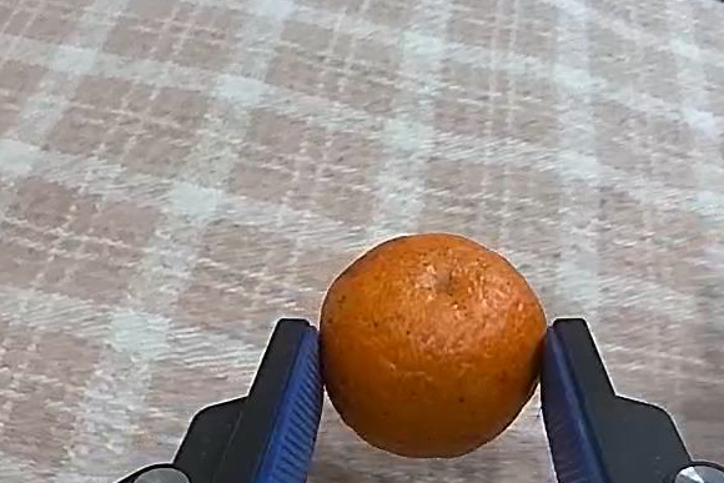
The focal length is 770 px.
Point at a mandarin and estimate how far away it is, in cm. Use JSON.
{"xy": [432, 345], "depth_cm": 11.0}
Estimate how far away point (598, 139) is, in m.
0.23
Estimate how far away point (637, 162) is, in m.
0.23
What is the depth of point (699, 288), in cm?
19.8
